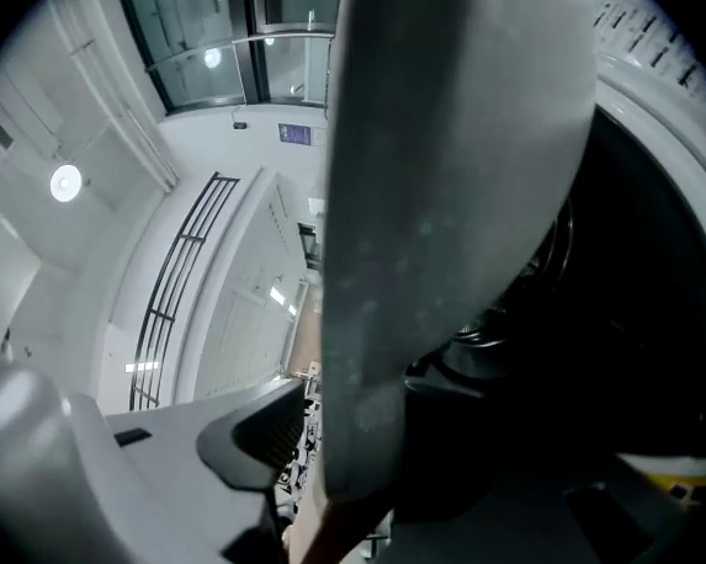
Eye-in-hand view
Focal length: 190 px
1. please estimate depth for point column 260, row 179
2.71 m
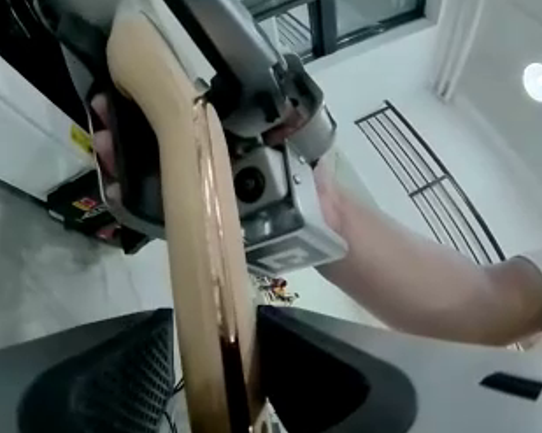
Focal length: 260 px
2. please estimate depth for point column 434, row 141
3.95 m
